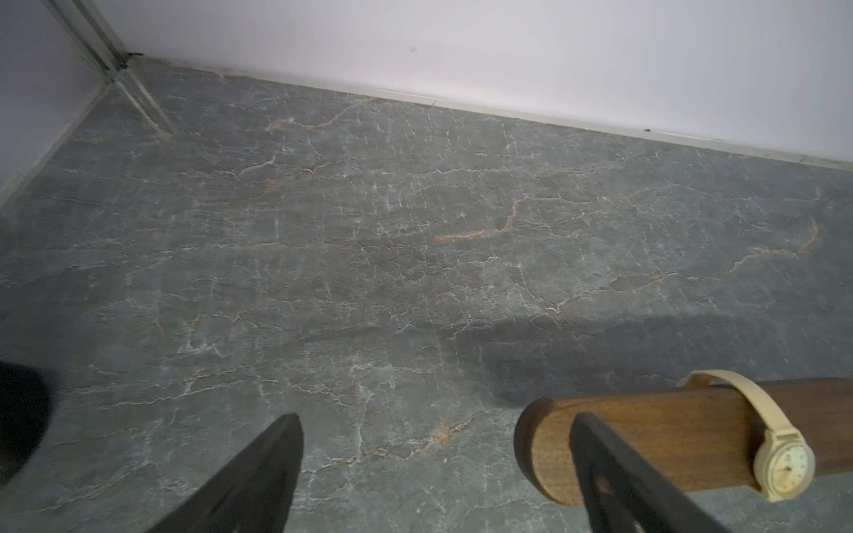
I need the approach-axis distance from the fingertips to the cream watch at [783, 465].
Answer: roughly 0.037 m
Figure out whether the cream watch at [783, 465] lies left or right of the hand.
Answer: right
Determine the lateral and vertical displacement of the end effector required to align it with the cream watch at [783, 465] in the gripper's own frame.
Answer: right 0.195 m, down 0.080 m
